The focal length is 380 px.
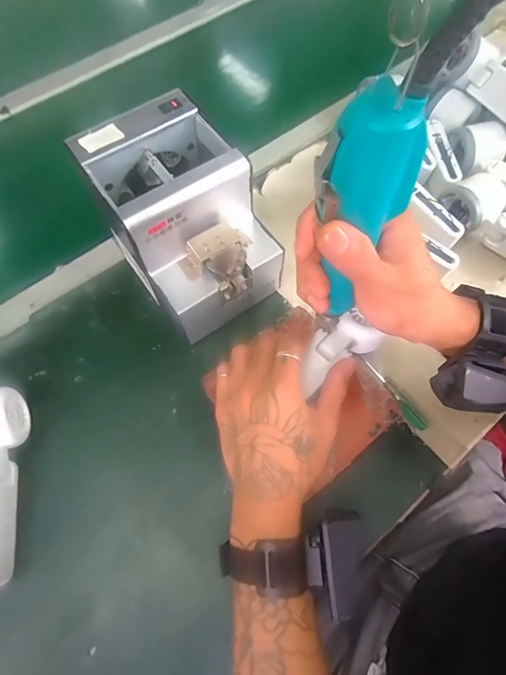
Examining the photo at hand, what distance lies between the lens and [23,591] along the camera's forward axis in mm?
331

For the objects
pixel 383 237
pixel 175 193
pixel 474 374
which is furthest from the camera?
pixel 175 193

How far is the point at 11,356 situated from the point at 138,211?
0.732ft

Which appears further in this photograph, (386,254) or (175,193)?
(175,193)

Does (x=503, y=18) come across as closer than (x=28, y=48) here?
Yes

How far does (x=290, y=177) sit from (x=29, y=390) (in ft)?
1.332

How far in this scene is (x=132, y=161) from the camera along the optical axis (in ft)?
1.175

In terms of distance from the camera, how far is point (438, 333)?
27.4cm

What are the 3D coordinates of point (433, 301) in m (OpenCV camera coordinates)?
(0.123, -0.025, 0.261)

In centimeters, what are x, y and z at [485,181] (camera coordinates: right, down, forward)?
(27.0, -18.1, 44.4)

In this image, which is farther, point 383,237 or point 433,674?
point 433,674

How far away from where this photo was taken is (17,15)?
111.9 cm

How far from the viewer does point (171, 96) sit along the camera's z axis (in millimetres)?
359

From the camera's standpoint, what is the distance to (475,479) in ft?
1.582

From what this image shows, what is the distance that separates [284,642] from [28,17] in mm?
1594

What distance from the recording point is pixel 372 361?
0.400 metres

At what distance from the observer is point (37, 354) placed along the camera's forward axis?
41.1 cm

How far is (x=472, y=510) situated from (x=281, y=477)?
331mm

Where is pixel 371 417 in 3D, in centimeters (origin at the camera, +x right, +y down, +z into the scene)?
(10.6, 7.2, 34.3)

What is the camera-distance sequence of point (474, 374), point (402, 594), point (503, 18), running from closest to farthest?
point (474, 374), point (402, 594), point (503, 18)

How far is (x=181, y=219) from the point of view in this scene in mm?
332

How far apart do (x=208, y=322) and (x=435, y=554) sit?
0.373 meters

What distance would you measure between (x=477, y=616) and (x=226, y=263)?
39.6 centimetres
